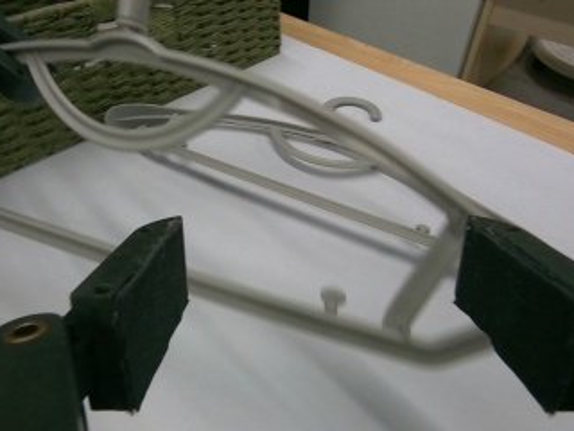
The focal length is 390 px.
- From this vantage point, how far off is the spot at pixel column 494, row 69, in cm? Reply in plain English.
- The camera sees the spot at pixel column 494, row 69 at a depth of 158.1 cm.
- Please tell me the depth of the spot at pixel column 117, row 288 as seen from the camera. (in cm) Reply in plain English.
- The spot at pixel column 117, row 288 has a depth from the camera of 6.7 cm.
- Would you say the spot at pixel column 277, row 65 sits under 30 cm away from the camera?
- no
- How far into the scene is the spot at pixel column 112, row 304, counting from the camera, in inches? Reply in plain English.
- The spot at pixel column 112, row 304 lies at roughly 2.5 in from the camera.
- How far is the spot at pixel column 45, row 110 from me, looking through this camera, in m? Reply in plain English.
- Along the camera's viewing axis, the spot at pixel column 45, row 110 is 0.356 m out.
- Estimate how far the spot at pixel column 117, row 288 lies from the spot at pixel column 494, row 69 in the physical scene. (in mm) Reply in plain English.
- The Euclidean distance from the spot at pixel column 494, row 69 to the spot at pixel column 117, row 288 measures 1853 mm.
